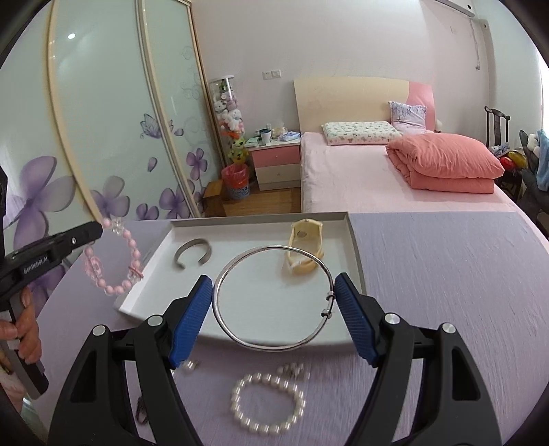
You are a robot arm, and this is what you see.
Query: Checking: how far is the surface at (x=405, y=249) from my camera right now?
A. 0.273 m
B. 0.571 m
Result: A
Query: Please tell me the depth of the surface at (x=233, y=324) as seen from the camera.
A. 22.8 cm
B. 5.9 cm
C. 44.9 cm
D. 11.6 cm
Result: A
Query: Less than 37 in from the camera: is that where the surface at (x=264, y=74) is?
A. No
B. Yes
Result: A
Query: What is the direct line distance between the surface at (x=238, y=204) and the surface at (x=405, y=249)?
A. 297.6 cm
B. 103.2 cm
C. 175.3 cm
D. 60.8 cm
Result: C
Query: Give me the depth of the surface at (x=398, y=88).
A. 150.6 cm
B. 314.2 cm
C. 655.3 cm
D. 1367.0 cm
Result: A
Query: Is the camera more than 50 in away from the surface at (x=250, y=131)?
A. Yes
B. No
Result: A
